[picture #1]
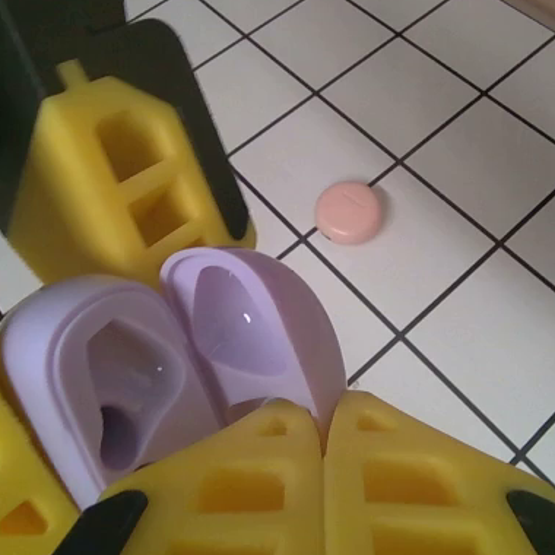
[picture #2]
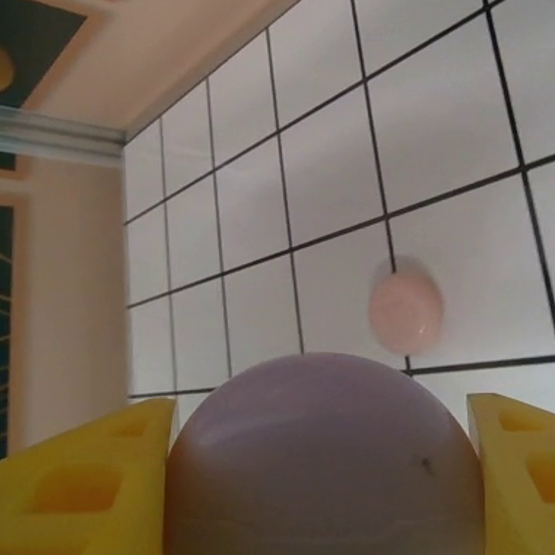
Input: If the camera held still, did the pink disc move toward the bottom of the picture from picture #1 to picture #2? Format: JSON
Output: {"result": "yes"}
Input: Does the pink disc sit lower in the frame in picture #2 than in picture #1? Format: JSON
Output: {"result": "yes"}
